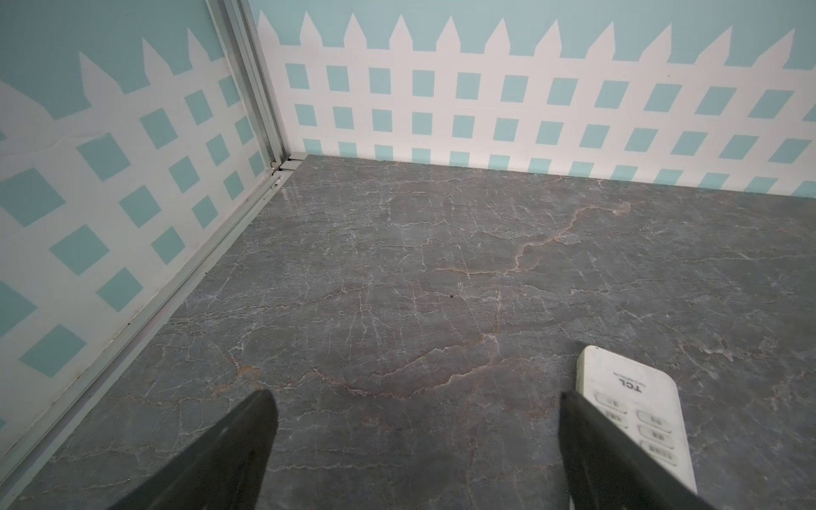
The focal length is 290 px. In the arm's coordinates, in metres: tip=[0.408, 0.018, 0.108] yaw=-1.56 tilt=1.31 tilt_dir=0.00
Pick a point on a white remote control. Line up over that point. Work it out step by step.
White remote control: at (633, 392)
Where the gripper would land: (407, 486)
Offset right in the picture ≈ 0.145 m
Offset up in the picture ≈ 0.040 m
Picture right, in the arm's axes = (cos(yaw), sin(yaw)) = (cos(-1.56), sin(-1.56)) = (0.011, -1.000)
Picture up, in the arm's axes = (-sin(yaw), cos(yaw)) = (1.000, 0.011)
Move = offset right × picture right + offset up × picture up = 0.145 × (0.011, -1.000) + 0.040 × (1.000, 0.011) = (0.042, -0.145) m
Goal = tip + move = (0.408, 0.018) + (0.042, -0.145) = (0.450, -0.127) m
Distance to move = √(0.042² + (-0.145)²) = 0.151 m
Lined up to begin with (within 0.02 m)? 0.151 ≥ 0.02, so no
